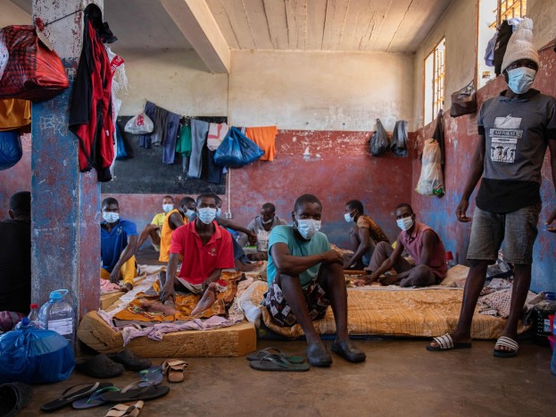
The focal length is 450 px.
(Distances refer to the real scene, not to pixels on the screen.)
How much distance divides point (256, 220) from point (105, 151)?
3674 mm

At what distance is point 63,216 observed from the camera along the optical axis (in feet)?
9.88

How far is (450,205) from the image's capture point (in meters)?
6.34

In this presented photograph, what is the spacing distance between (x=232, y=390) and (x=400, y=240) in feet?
10.1

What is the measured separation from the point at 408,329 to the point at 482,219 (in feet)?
3.19

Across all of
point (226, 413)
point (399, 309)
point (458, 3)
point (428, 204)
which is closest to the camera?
point (226, 413)

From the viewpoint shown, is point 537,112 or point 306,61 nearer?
point 537,112

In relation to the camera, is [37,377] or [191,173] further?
[191,173]

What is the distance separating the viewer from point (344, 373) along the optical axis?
2674mm

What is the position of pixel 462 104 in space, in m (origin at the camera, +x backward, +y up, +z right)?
(-5.48, 1.28, 2.26)

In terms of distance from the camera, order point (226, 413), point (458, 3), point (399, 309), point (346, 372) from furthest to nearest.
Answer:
point (458, 3), point (399, 309), point (346, 372), point (226, 413)

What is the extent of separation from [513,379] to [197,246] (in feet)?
8.78

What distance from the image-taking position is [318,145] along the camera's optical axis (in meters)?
8.68

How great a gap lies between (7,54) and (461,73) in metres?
5.27

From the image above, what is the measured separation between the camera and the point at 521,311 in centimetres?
304

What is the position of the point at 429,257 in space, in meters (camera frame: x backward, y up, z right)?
(-4.70, -0.51, 1.59)

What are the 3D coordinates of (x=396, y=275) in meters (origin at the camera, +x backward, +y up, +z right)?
(-4.95, -0.74, 1.31)

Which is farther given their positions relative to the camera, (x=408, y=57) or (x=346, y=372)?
(x=408, y=57)

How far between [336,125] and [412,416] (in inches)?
277

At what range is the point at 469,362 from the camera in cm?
286

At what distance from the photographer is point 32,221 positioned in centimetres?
305

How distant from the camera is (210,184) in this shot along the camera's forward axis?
8.76 meters

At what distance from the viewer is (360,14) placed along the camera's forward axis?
22.8ft
